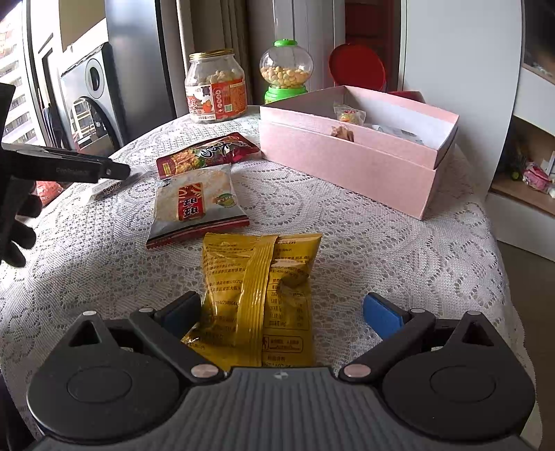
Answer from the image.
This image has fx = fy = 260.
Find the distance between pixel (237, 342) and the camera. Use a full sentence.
The picture puts pixel (237, 342) at a depth of 11.4 cm.

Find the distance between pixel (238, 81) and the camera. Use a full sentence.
The picture puts pixel (238, 81) at a depth of 40.7 cm.

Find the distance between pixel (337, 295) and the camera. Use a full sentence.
The picture puts pixel (337, 295) at a depth of 15.6 cm.

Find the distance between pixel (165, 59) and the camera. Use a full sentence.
The picture puts pixel (165, 59) at a depth of 57.5 cm.

